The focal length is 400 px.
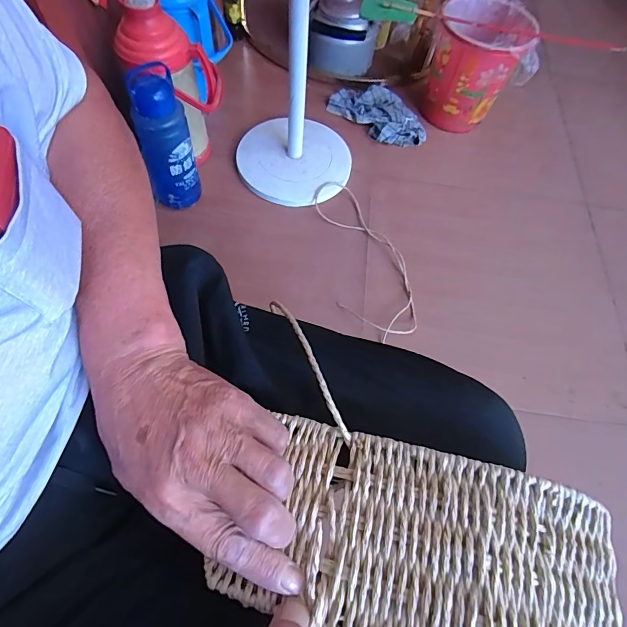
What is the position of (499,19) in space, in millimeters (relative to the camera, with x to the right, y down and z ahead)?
(485, -769, 1028)

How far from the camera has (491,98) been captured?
3.579 feet

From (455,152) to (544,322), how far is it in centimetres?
53.9

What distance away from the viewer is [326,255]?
94.3cm

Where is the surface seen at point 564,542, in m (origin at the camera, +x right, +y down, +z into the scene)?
(0.152, 0.139, 0.252)

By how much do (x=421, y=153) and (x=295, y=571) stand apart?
3.666 feet

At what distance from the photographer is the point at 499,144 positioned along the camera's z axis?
3.710ft

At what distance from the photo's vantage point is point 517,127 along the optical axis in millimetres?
1149

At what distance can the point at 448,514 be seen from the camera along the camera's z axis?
0.253 meters

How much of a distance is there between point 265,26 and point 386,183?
693mm

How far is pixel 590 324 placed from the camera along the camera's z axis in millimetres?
921

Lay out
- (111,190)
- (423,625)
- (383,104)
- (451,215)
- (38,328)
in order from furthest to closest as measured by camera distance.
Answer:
(383,104) > (451,215) > (111,190) > (38,328) > (423,625)

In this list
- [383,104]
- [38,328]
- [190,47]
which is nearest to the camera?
[38,328]

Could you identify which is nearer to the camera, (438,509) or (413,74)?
(438,509)

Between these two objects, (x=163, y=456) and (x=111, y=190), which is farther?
(x=111, y=190)

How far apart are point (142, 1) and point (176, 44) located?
8.3cm

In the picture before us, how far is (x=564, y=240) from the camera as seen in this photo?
3.311 ft

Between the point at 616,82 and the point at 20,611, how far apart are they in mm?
1894

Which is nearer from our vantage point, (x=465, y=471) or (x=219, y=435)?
(x=219, y=435)

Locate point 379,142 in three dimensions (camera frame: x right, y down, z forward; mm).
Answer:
(187, -488, 1126)

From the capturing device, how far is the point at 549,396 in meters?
0.853

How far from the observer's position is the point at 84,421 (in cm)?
27.4

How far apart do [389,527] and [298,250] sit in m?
0.745
